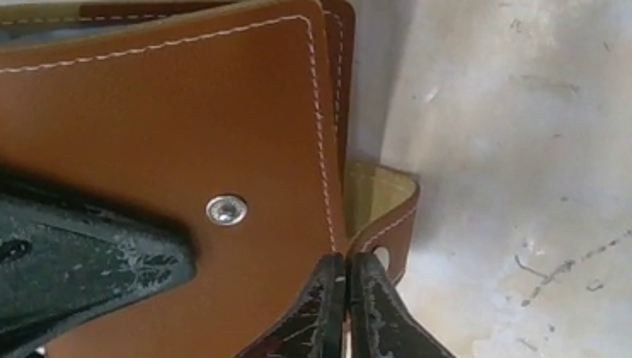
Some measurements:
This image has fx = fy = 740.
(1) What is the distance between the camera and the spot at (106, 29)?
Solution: 139 mm
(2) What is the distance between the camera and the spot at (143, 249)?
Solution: 158 mm
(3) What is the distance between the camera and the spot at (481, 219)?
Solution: 175 mm
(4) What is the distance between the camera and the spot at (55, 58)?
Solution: 131 mm
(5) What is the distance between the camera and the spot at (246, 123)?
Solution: 148 mm
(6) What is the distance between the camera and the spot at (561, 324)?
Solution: 173 mm
